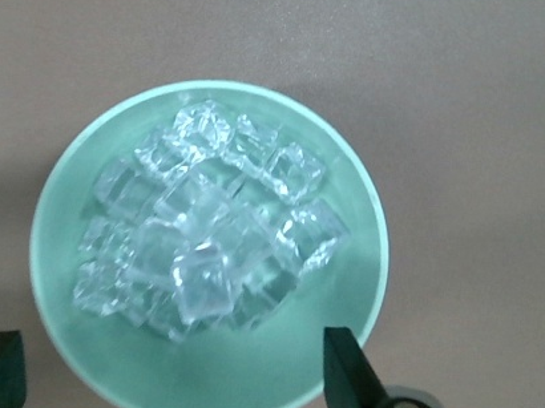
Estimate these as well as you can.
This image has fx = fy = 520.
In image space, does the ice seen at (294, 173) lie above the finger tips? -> Yes.
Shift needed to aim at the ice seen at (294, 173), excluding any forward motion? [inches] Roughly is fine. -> 2 inches to the right and 2 inches up in the end effector's frame.
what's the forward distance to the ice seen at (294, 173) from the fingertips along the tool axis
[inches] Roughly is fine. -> It's 2 inches.
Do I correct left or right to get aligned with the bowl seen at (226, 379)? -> Confirmed: right.
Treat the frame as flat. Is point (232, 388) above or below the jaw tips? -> Point (232, 388) appears below the jaw tips in the frame.
